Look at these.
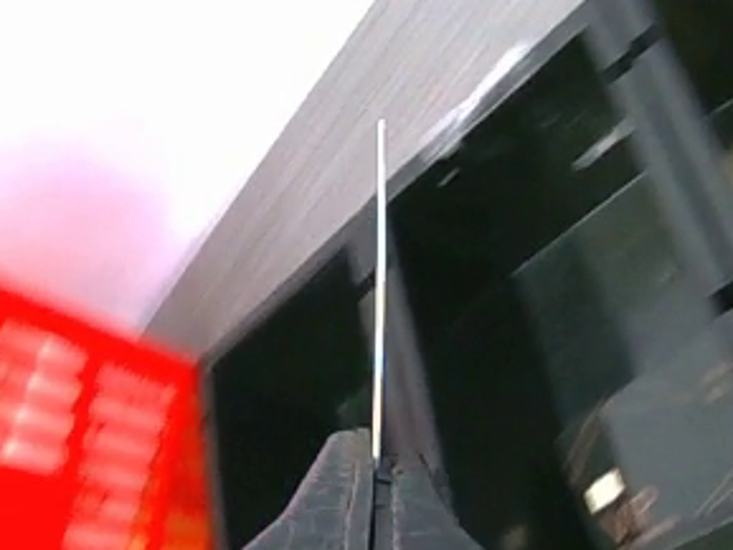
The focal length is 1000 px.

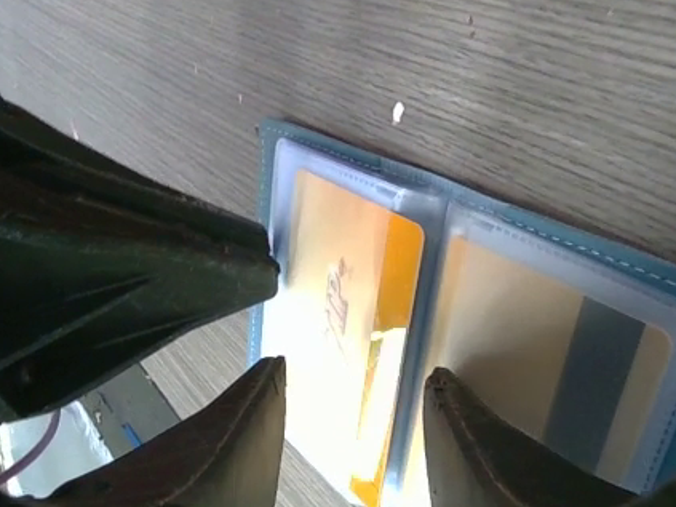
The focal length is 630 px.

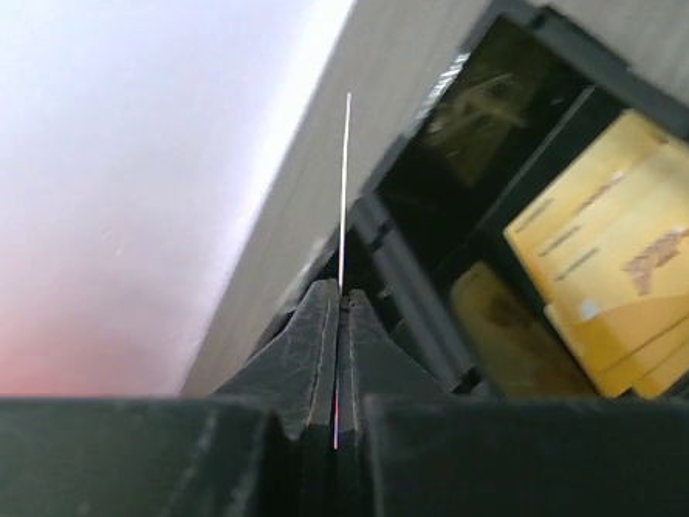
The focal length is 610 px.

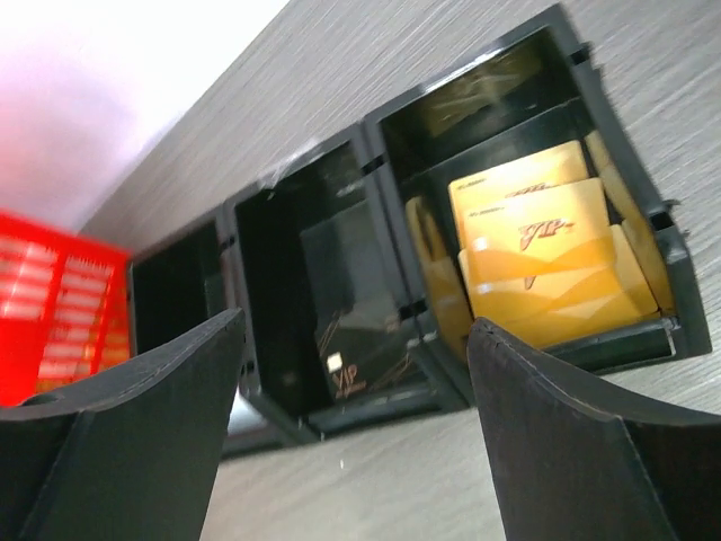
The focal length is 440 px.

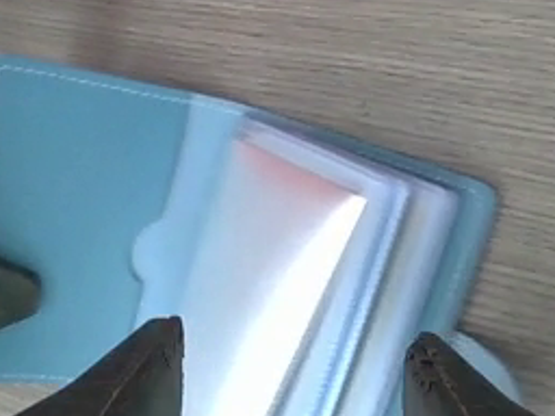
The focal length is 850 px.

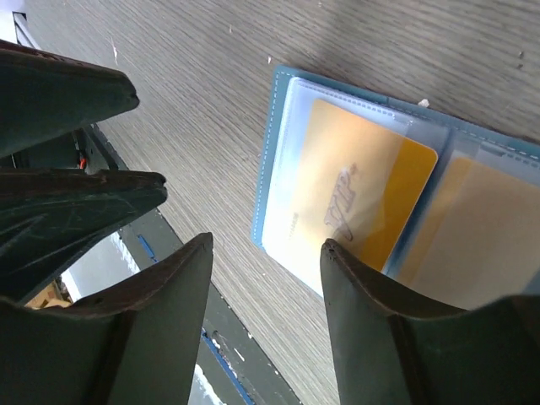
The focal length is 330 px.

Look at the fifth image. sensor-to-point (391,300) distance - 22.9 cm
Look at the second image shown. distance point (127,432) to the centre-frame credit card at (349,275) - 28.5 cm
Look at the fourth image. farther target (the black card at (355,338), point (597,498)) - the black card at (355,338)
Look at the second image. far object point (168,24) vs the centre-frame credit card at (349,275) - point (168,24)
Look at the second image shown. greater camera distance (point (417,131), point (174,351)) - point (174,351)
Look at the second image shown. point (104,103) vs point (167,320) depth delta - 15.2 cm
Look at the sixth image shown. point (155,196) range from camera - 11.4 cm
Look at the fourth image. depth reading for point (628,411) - 6.9 cm
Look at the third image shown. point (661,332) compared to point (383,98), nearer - point (661,332)
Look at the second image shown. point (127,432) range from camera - 39.0 cm
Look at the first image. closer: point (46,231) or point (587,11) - point (587,11)
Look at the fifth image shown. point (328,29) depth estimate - 25.2 cm
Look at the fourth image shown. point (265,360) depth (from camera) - 28.3 cm
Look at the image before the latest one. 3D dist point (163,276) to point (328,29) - 8.7 cm
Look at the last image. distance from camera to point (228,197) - 21.6 cm
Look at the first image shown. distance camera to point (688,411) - 31.4 cm
